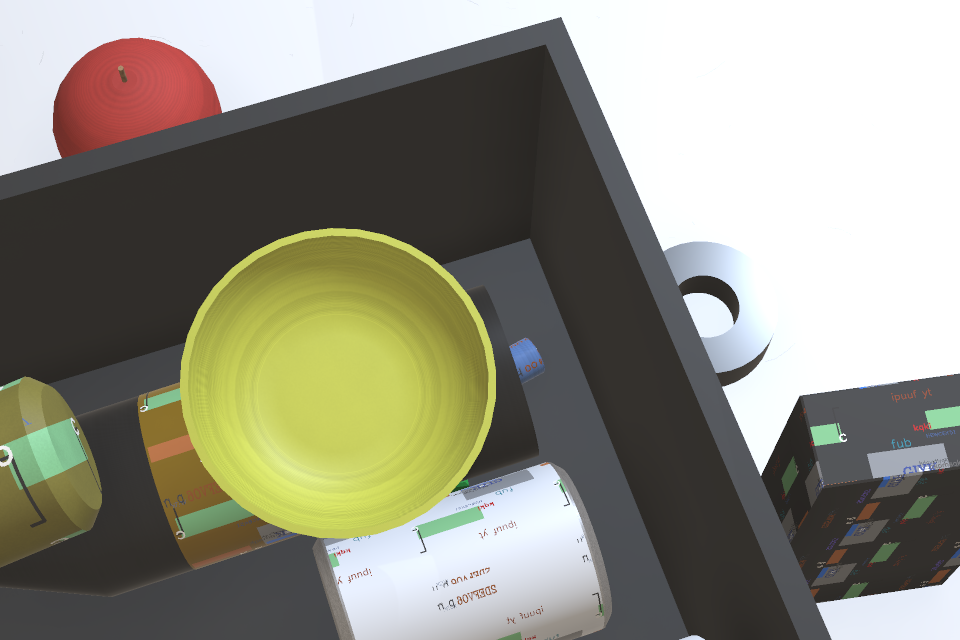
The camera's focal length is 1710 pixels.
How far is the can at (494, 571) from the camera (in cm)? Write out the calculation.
Actual size ~ 11.0 cm
Edge pixels: (335, 622), (596, 539)
Size in pixels = sqrt((596 - 335)**2 + (622 - 539)**2) = 274 px
Depth = focal length * actual size / size in pixels = 1710 * 11.0 / 274 = 68.6 cm
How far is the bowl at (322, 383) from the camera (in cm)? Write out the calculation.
Actual size ~ 11.9 cm
Edge pixels: (180, 383), (495, 383)
Size in pixels = 495 - 180 = 315 px
Depth = focal length * actual size / size in pixels = 1710 * 11.9 / 315 = 64.6 cm
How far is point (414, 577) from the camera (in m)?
0.68
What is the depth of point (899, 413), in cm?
61.3
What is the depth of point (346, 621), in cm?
67.5
